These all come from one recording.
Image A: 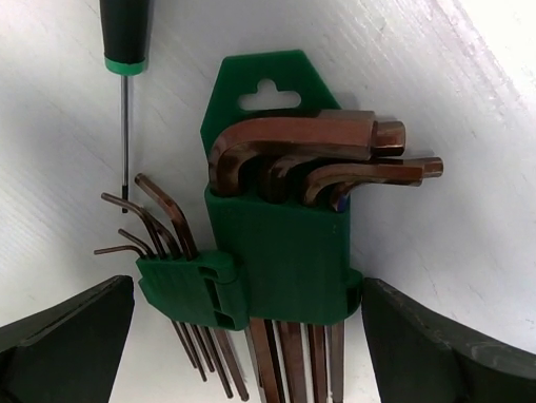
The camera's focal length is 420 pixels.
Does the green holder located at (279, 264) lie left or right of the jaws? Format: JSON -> {"value": "right"}
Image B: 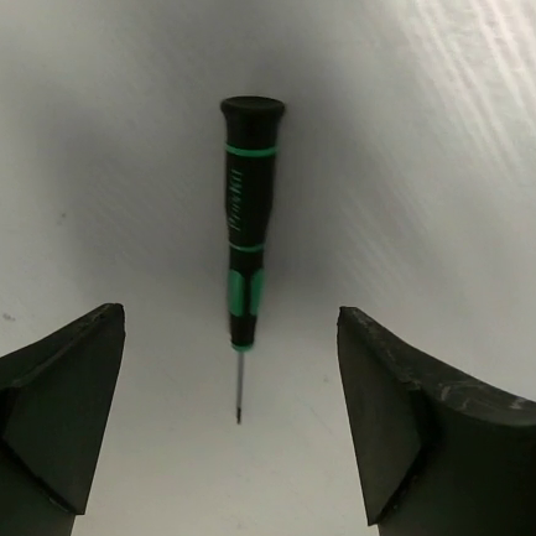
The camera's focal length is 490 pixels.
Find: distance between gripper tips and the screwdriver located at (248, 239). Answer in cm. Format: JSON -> {"value_cm": 3.0}
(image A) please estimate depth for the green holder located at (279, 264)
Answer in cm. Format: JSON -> {"value_cm": 12.9}
